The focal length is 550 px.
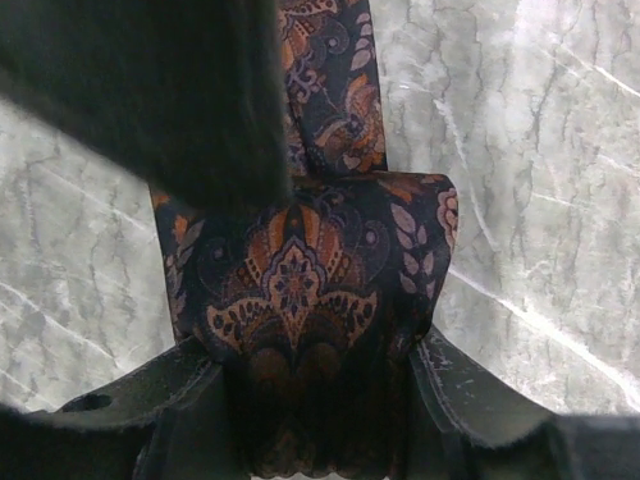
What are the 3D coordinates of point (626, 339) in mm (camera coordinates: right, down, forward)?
(91, 30, 158)

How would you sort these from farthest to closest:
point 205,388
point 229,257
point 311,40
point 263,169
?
point 311,40 → point 229,257 → point 205,388 → point 263,169

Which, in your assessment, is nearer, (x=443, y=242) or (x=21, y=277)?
(x=443, y=242)

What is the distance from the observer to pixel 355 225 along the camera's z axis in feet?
0.340

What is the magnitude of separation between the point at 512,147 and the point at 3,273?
149 mm

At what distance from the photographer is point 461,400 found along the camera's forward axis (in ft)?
0.255

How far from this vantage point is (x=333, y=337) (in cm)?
10.1

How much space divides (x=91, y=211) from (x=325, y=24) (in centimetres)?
8.4

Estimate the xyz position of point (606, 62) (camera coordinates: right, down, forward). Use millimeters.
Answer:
(87, -54, 161)

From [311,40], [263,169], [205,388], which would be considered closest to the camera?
[263,169]

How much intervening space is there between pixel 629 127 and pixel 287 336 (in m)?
0.127

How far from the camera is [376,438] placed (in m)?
0.105

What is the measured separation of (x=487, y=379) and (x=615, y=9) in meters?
0.135

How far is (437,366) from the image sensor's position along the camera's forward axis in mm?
92

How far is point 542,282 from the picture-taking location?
0.520 ft

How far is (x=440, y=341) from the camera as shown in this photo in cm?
10.5

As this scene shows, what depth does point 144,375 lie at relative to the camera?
0.090m

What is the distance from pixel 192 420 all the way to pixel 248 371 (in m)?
0.033

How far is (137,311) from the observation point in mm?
158

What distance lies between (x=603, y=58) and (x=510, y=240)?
63 millimetres

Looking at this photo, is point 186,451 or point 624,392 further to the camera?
point 624,392

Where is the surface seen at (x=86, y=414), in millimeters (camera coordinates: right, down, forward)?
(-29, 21, 70)

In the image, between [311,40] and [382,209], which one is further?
[311,40]
